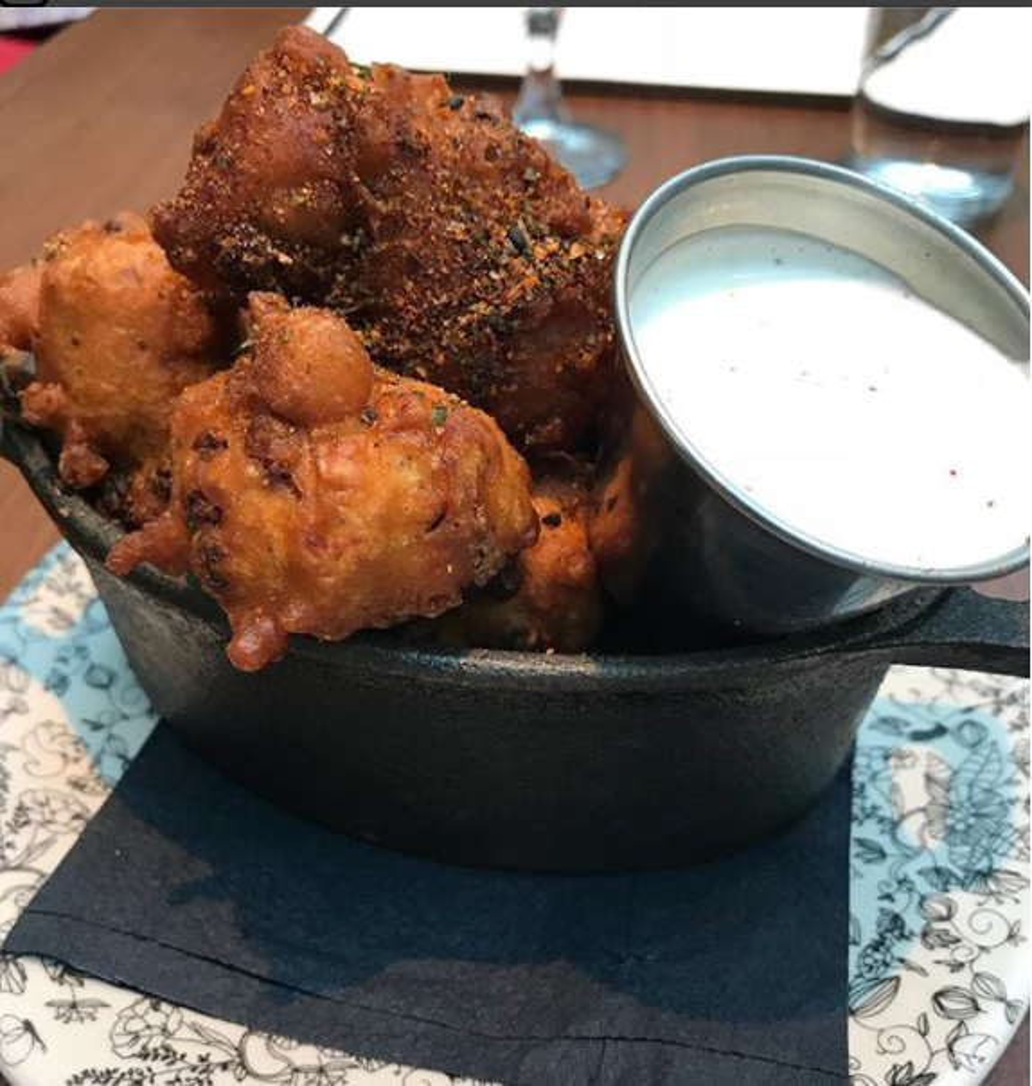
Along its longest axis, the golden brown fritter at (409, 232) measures 2.4 in.
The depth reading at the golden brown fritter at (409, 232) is 9.0 in.
